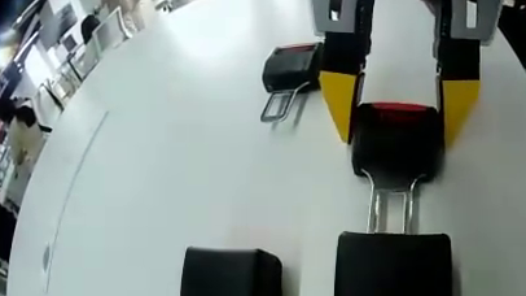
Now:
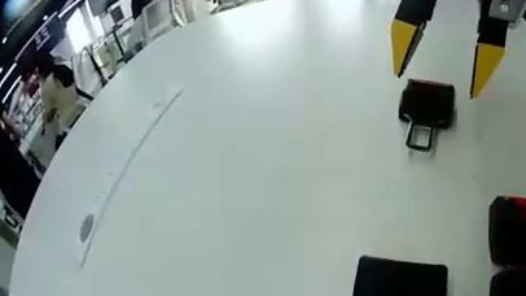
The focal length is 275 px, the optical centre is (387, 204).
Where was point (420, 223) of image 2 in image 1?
[270, 197]
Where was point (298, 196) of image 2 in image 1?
[169, 188]
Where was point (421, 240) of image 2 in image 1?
[270, 217]
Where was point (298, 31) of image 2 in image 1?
[207, 24]
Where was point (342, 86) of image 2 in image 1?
[226, 68]
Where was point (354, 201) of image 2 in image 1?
[211, 184]
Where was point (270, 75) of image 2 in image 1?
[170, 74]
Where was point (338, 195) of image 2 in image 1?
[199, 180]
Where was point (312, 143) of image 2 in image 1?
[188, 132]
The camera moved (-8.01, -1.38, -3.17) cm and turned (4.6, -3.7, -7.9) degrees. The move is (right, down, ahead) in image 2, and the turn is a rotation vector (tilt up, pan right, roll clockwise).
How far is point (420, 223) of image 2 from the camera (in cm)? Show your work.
Same point in image 1: (270, 197)
Lens distortion: too large to triangulate
Depth by eye ~ 18.5 cm
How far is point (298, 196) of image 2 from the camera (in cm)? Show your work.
Same point in image 1: (169, 188)
Lens distortion: too large to triangulate
Depth by eye ~ 19.5 cm
